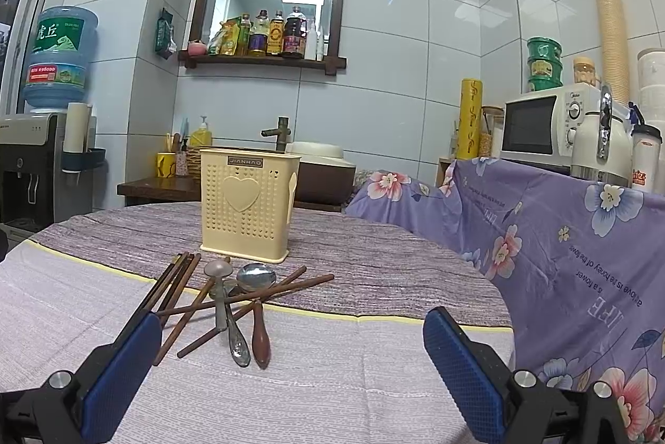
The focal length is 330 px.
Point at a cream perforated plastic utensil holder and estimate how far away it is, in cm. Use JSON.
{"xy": [248, 190], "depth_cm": 45.3}
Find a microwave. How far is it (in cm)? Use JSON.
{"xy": [541, 121], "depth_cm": 75.6}
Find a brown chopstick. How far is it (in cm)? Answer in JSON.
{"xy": [242, 311], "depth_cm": 31.9}
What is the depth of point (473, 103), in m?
1.137
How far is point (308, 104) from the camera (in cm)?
140.3
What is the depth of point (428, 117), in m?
1.378
